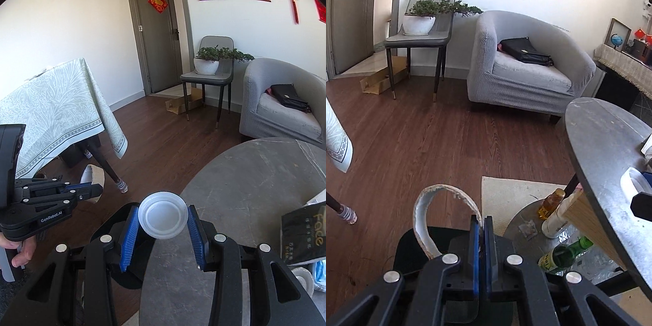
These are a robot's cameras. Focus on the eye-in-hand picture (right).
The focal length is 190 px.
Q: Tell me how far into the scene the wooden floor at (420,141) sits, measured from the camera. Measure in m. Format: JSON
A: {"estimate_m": 0.925}
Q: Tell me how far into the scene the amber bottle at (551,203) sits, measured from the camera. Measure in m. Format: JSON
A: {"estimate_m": 0.531}
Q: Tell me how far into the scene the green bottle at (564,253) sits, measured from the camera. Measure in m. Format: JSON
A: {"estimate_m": 0.390}
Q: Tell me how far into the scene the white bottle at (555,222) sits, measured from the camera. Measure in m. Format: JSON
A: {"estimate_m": 0.490}
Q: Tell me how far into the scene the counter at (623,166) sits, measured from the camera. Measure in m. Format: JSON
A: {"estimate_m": 0.208}
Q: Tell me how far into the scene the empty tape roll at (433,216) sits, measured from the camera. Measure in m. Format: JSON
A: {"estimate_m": 0.662}
